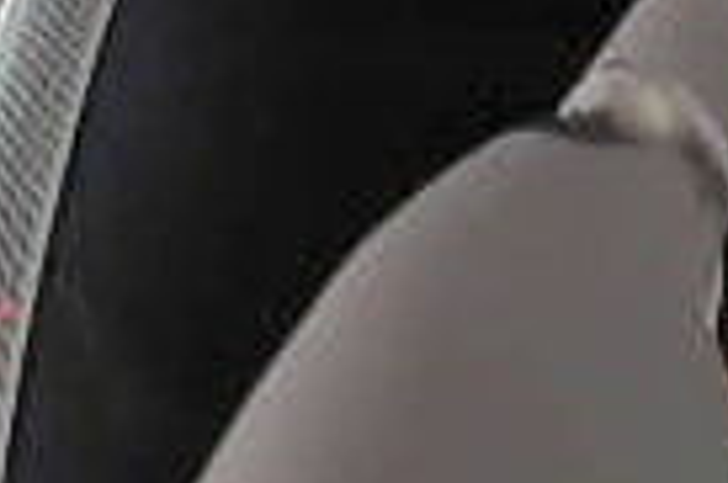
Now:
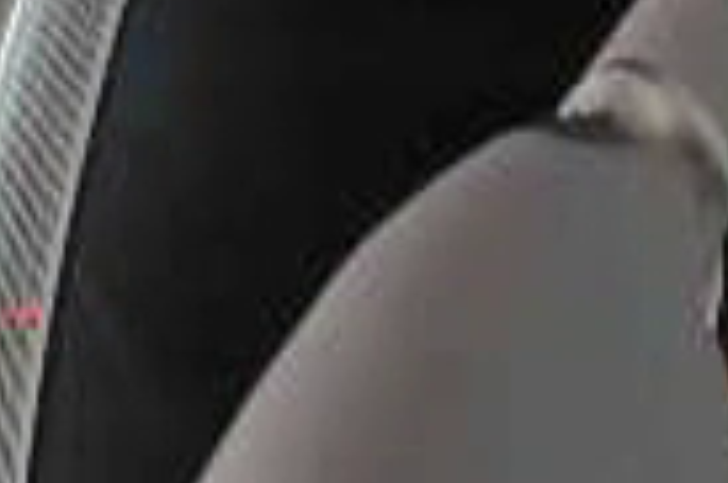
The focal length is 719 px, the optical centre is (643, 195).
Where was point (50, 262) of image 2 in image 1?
[34, 258]
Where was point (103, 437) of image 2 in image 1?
[84, 436]
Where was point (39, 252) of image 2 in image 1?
[23, 246]
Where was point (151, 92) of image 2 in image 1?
[138, 95]
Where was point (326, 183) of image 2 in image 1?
[314, 181]
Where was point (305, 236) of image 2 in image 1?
[292, 233]
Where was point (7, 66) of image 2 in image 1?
out of view
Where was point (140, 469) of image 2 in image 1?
[121, 466]
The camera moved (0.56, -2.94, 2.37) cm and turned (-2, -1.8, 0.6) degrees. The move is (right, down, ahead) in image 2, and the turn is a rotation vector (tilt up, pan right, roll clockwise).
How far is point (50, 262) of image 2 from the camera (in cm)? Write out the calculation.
Same point in image 1: (34, 258)
Lens distortion: too large to triangulate
Depth ≈ 122.2 cm
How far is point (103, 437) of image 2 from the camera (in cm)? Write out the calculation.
Same point in image 1: (84, 436)
Lens distortion: too large to triangulate
Depth ≈ 102.1 cm
